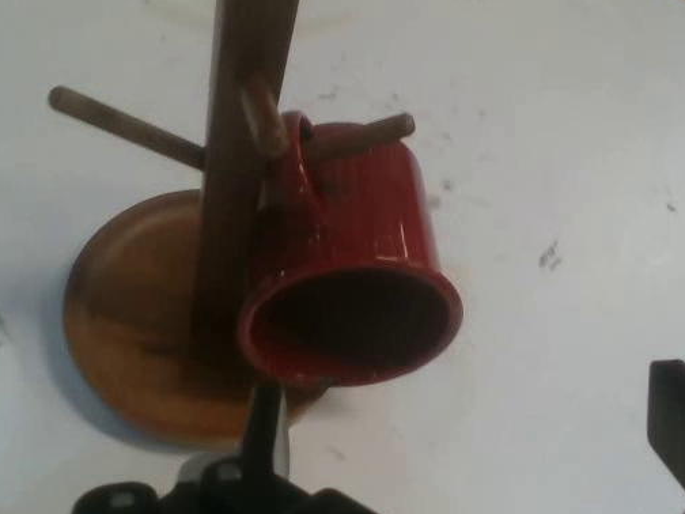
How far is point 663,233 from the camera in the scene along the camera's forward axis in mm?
542

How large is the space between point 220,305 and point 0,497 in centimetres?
13.2

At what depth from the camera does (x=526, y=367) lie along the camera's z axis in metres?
0.47

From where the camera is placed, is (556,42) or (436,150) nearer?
(436,150)

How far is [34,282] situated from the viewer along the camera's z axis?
0.43m

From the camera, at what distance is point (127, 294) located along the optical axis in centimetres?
42.4

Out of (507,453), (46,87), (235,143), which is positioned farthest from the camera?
(46,87)

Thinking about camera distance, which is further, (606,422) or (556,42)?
(556,42)

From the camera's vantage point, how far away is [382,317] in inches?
15.70

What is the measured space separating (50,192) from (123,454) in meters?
0.16

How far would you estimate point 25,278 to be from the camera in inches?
17.10

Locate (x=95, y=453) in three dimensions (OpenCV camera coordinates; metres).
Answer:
(-0.118, 0.094, 0.394)

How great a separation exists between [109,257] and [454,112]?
0.848 feet

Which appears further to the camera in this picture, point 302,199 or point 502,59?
point 502,59

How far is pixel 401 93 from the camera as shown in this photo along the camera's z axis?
56.1 cm

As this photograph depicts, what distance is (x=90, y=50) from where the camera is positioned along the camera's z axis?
52.6 centimetres

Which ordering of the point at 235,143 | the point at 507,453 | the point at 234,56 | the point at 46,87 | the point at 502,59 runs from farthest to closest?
the point at 502,59, the point at 46,87, the point at 507,453, the point at 235,143, the point at 234,56

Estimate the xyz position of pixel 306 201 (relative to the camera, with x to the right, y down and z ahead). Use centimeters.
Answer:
(-1.4, -2.2, 32.9)

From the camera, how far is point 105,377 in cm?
40.0

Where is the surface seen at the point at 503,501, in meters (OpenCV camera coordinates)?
(0.082, 0.124, 0.423)

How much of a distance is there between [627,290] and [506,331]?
0.09 m

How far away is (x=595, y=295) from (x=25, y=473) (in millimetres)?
334

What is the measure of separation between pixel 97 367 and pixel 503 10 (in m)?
0.41
